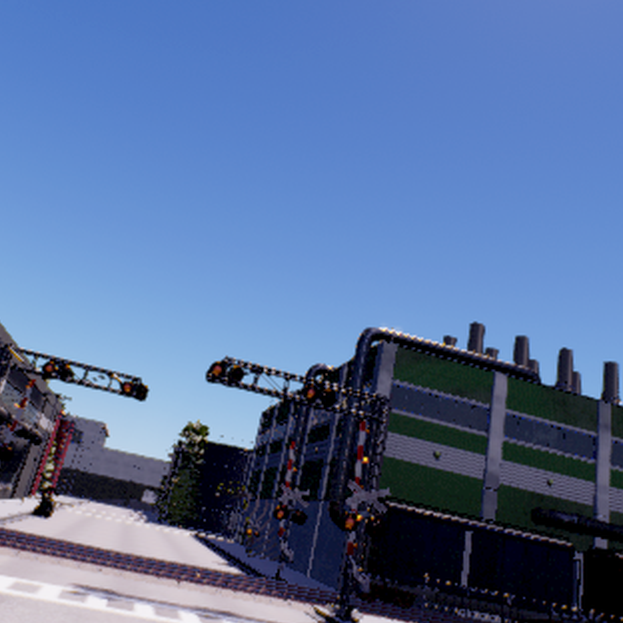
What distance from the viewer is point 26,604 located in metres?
16.8

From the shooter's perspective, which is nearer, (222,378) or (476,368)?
(222,378)

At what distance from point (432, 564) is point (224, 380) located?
15.2m

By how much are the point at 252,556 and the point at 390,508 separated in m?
22.7

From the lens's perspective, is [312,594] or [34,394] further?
[34,394]

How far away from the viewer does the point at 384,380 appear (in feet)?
133

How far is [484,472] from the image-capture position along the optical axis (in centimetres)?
4088

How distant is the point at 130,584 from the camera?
80.4 ft

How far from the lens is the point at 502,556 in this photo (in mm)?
34414

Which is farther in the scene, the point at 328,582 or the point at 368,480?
the point at 328,582

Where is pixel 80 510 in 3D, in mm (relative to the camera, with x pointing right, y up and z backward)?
(-27772, -24035, -78254)

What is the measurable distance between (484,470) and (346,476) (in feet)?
29.4

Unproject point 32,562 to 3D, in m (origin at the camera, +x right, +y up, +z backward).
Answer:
(-10.58, -9.55, -24.76)

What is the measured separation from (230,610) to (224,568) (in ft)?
58.6

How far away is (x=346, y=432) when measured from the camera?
40.0 metres

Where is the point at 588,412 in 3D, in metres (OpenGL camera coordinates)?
(18.91, -6.93, -44.06)

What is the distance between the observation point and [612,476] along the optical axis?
43.3 meters

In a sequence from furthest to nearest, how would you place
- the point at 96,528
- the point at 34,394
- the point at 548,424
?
the point at 34,394
the point at 96,528
the point at 548,424

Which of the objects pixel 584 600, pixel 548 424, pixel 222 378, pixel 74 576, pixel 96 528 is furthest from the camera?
pixel 96 528

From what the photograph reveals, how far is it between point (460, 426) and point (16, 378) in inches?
1332

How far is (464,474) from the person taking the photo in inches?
1596

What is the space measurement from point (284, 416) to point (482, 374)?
2833cm

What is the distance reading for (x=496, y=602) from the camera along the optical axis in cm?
3351
